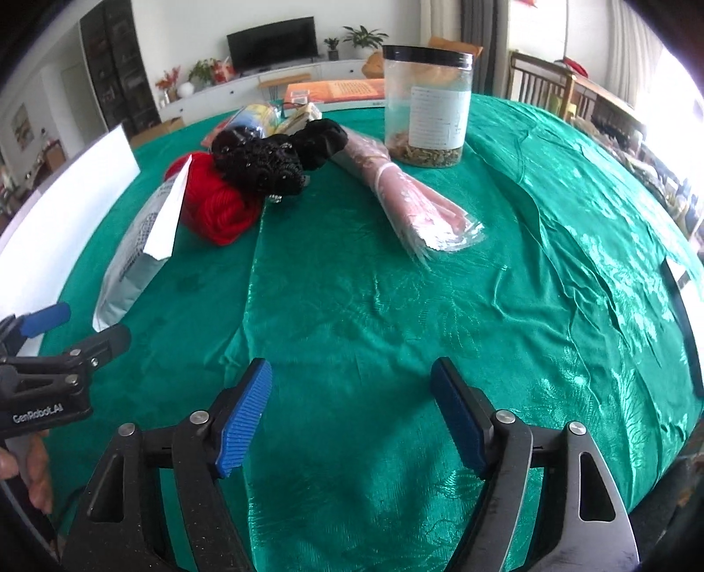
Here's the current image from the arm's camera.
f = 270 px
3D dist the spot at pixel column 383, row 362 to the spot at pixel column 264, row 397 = 6 centimetres
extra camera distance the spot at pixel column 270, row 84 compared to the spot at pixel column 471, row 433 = 180 centimetres
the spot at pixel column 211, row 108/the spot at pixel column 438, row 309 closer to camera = the spot at pixel column 438, row 309
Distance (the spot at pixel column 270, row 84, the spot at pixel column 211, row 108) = 70 centimetres
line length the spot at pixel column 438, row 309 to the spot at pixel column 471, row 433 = 8 centimetres
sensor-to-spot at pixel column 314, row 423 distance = 11 centimetres
